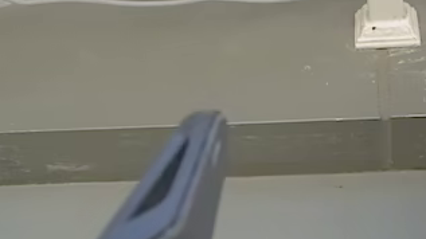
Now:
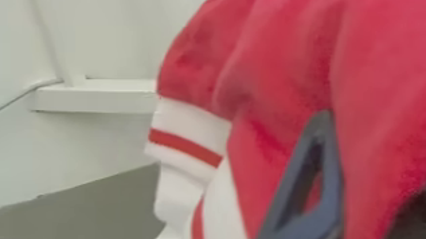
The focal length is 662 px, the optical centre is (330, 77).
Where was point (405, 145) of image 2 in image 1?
moved
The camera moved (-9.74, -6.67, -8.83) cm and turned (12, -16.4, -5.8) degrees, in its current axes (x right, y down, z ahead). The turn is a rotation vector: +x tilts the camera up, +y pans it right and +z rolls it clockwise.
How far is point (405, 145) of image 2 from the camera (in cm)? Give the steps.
Same point in image 1: it moved, so can't triangulate
Depth by eye ≈ 8.4 cm
